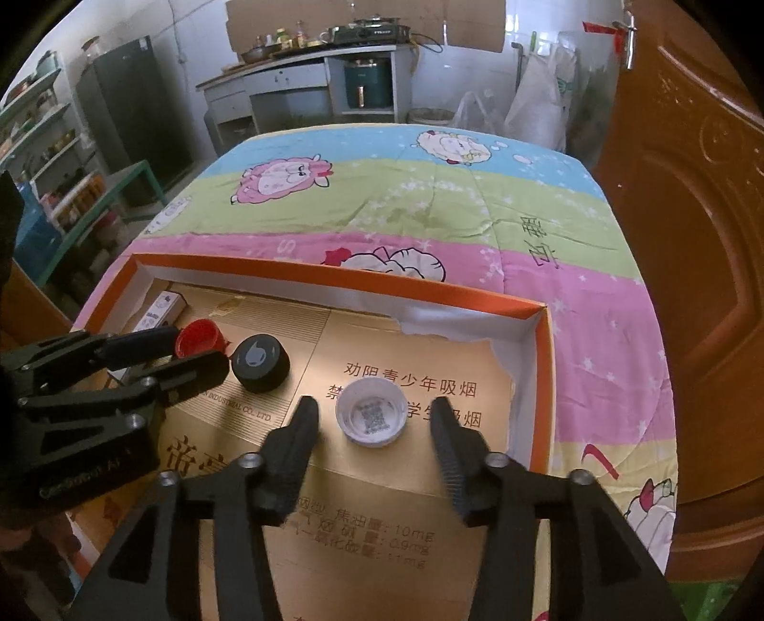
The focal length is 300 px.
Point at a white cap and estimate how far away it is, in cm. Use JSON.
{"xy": [372, 408], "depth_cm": 12.9}
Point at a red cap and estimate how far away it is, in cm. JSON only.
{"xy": [203, 335], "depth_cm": 15.3}
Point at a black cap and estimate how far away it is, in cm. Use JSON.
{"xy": [258, 361], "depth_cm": 13.7}
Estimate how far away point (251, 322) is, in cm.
16.6
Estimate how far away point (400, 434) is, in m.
0.12
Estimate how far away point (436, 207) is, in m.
0.22
